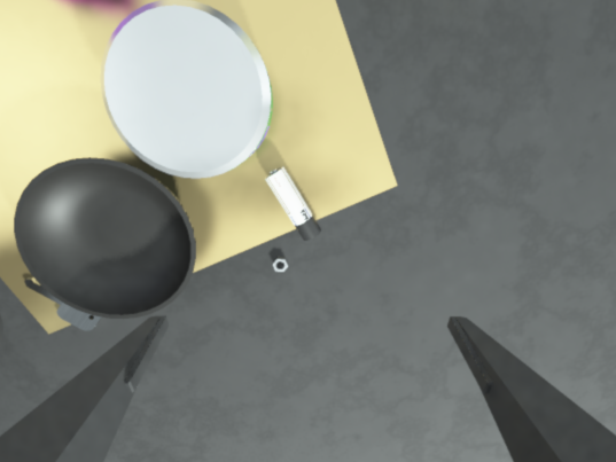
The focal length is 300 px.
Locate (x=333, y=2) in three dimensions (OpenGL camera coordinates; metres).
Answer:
(0.015, 0.131, -0.166)

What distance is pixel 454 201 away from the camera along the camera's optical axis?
0.696 feet

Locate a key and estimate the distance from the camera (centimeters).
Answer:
(64,311), 21.7 centimeters

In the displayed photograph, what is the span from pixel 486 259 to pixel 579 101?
12.0 centimetres

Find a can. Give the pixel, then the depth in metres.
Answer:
(186, 88), 0.145 metres

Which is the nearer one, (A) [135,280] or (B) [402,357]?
(A) [135,280]

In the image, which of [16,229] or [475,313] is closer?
[16,229]

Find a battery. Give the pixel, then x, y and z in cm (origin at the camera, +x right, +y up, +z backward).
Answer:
(293, 203), at (-0.9, 1.8, -19.0)

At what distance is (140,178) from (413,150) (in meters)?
0.174

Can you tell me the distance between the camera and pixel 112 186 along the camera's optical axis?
187 millimetres

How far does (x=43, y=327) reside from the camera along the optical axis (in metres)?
0.224

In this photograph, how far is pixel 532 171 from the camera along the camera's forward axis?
0.209 metres

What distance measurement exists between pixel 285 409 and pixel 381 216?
0.624 feet

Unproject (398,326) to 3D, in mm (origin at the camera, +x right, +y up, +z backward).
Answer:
(74, -76, -245)

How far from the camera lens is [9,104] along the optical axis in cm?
17.3

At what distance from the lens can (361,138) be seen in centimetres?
19.3

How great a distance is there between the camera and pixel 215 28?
0.137 meters

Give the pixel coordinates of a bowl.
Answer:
[104, 237]

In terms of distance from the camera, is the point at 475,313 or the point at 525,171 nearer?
the point at 525,171

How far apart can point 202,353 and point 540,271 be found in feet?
0.901

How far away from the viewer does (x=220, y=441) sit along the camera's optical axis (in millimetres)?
275

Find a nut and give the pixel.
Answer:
(280, 267)
